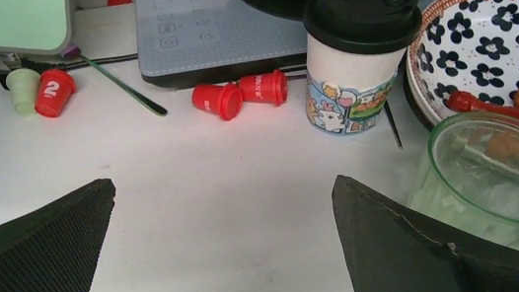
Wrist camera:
Question: Were the lidded paper cup swapped with the induction cooker, would the lidded paper cup move toward the left side of the frame?
Answer: Yes.

Question: Starting at the lidded paper cup in the picture, which direction, right or left, leads horizontally to the induction cooker?
Answer: Left.

Question: If the camera panned right, would the green capsule at (23, 89)'s distance from the centre of the view grow?
Answer: Yes.

